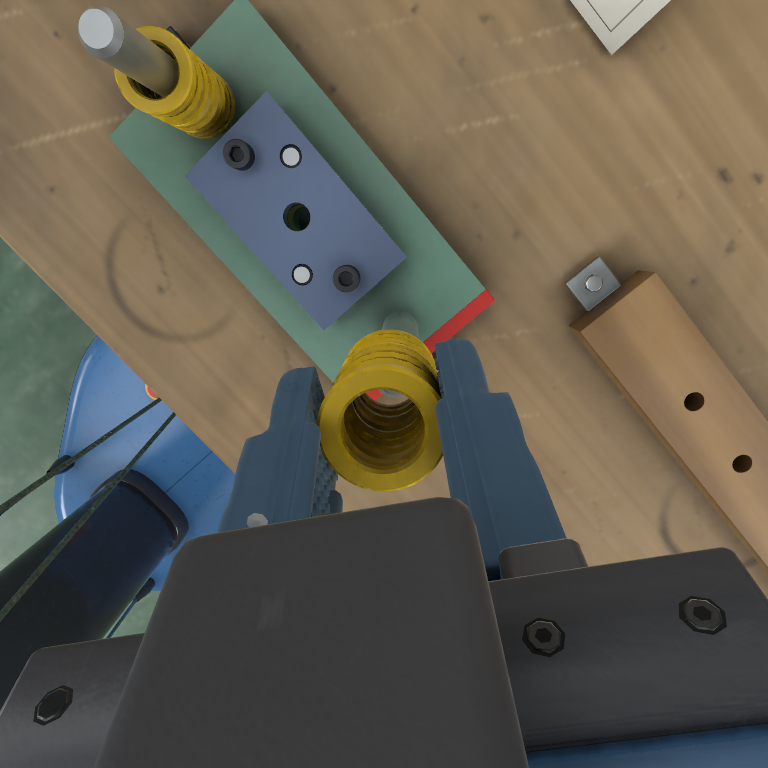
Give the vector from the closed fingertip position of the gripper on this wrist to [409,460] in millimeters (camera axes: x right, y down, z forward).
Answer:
(6, 16, -19)

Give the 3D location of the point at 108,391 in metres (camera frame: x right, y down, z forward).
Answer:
(-0.489, 0.013, 0.977)

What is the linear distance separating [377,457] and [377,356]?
2.8 cm

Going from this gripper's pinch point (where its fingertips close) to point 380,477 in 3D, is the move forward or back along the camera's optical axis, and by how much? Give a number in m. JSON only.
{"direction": "back", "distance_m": 0.019}

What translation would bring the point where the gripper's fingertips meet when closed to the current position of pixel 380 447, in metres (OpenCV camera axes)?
(-0.001, 0.015, 0.001)

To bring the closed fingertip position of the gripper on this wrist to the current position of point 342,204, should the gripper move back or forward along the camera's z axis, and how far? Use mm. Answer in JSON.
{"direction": "forward", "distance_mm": 109}

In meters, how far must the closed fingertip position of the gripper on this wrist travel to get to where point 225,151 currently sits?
0.165

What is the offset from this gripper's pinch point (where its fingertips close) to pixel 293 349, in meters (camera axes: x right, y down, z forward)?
(-0.056, -0.025, 0.183)

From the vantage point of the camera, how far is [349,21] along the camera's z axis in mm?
295

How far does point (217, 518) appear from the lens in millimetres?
1032

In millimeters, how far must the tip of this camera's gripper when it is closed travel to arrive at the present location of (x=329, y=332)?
161

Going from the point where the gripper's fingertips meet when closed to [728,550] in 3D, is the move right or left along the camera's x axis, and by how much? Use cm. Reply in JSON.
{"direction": "right", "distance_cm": 4.3}

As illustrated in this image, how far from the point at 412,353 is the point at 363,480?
4.1 centimetres

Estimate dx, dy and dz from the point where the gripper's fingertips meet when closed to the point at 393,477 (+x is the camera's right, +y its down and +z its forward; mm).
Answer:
(2, 21, -19)

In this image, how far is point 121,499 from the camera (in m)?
0.936

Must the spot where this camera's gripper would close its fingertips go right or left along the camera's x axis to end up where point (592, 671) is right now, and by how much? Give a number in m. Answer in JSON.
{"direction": "right", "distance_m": 0.022}

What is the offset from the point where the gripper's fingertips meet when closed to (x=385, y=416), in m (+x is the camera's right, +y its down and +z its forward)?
(0.001, 0.008, 0.025)

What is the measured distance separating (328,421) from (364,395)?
0.056m

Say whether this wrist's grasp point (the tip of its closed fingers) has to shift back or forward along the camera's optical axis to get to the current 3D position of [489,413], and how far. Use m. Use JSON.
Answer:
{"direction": "back", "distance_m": 0.042}

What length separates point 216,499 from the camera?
3.354 ft
